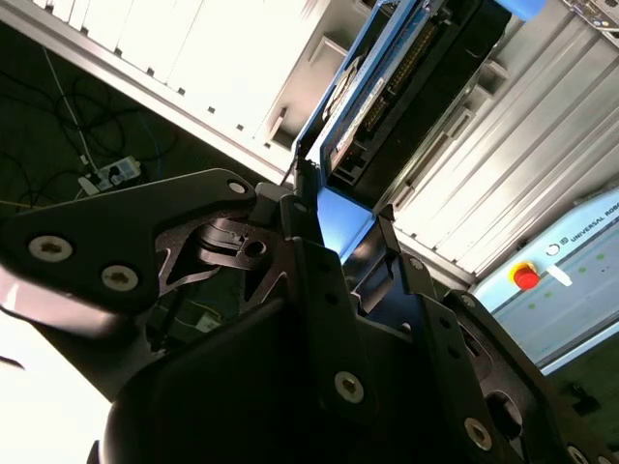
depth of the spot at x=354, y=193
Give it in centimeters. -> about 13.3 centimeters
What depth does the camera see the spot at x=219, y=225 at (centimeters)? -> about 10.4 centimeters
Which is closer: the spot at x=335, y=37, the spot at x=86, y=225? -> the spot at x=86, y=225
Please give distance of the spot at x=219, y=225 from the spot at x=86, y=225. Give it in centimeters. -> about 3.6 centimeters
